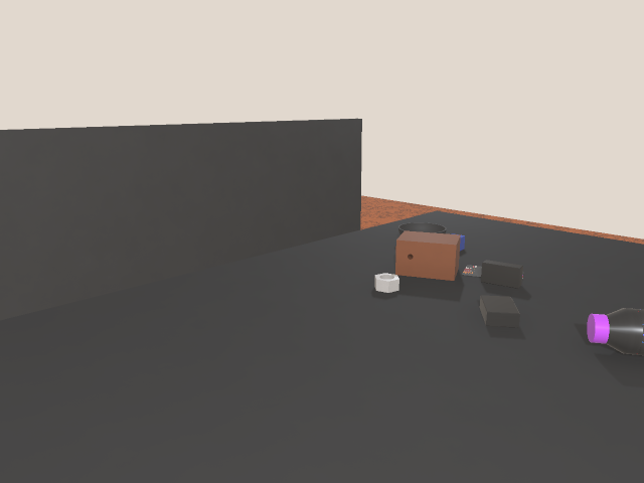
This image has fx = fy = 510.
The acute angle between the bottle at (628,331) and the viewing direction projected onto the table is 77 deg.
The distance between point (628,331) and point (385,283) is 29.5 centimeters.
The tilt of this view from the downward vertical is 75 deg.
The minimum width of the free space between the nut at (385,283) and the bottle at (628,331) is 24.3 centimeters.
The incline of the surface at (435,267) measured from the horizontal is 90 deg.
